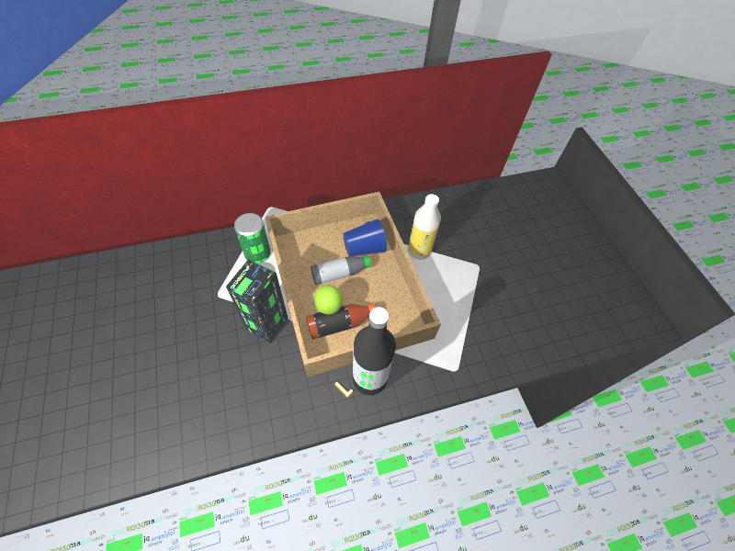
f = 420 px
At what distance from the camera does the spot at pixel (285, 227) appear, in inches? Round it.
43 inches
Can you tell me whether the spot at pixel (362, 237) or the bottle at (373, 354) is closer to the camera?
the bottle at (373, 354)
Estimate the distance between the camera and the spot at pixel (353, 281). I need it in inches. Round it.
41 inches
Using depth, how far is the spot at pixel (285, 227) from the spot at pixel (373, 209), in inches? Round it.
9 inches
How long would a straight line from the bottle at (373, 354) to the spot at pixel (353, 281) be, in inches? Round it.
13 inches
